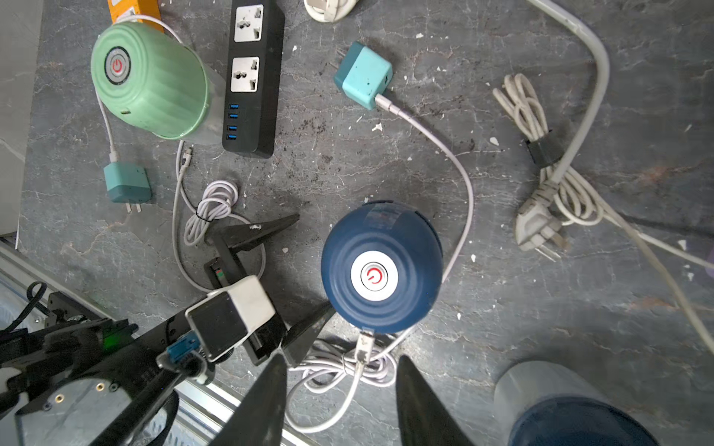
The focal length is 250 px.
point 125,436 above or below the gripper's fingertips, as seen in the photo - Below
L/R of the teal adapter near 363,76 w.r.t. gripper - Right
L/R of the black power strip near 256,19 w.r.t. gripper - Left
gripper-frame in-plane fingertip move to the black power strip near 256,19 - 9.6 centimetres to the left, then 15.1 centimetres up
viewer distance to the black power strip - 26.7 centimetres
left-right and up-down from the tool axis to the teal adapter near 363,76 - 1.6 centimetres to the right, then 9.8 centimetres up
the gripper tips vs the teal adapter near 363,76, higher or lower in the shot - Lower
